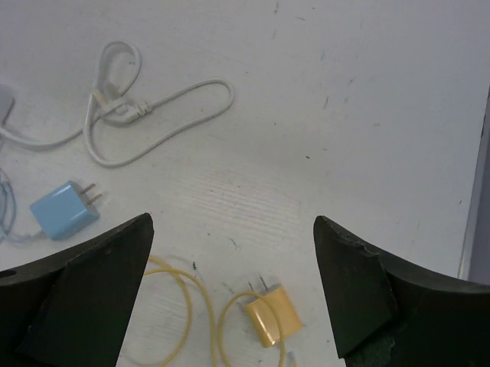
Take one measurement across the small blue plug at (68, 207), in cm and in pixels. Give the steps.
True span ~ 4.4 cm
Edges: (57, 189), (81, 229)
Apparent span = sqrt((81 - 57)**2 + (229 - 189)**2) = 47 px
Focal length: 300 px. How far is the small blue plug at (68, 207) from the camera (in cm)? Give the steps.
Depth = focal length * true span / apparent span = 300 * 4.4 / 47 = 28.1 cm
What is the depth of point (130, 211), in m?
0.307
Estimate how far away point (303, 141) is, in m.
0.334
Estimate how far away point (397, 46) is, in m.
0.365
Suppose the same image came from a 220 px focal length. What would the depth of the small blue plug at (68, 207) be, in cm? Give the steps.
Depth = focal length * true span / apparent span = 220 * 4.4 / 47 = 20.6 cm
